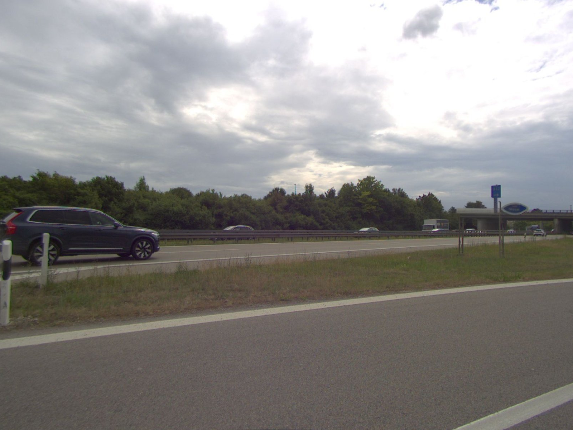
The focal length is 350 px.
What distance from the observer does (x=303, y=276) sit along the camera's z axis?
9169mm

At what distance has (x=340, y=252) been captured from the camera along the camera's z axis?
1645 centimetres

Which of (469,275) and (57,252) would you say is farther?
(57,252)

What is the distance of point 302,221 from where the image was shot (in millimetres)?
57758

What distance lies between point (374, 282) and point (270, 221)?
46.6m

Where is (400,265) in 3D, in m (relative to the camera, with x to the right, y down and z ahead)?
(3.87, 1.65, 12.08)

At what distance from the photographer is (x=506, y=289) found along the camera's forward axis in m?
7.58

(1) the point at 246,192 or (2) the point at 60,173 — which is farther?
(1) the point at 246,192

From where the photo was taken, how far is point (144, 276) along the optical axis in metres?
7.94

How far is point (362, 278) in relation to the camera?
28.2ft

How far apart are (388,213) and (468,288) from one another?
74374 millimetres

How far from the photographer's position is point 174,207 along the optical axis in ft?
138

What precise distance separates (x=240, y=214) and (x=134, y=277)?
4137cm

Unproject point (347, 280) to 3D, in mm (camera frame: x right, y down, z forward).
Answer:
(1426, 1480, 8366)

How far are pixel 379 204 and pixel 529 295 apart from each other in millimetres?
72470

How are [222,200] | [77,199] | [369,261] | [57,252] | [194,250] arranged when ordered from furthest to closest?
[222,200]
[77,199]
[194,250]
[369,261]
[57,252]

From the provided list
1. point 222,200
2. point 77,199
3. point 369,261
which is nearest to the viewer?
point 369,261

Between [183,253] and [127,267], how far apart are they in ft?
14.3

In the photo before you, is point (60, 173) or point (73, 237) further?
point (60, 173)

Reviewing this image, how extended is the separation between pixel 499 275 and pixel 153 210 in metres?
37.2

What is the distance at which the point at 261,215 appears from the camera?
53.3 meters

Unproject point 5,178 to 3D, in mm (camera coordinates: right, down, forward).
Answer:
(-27768, -3445, 34057)

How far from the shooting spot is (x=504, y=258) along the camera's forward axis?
1479cm
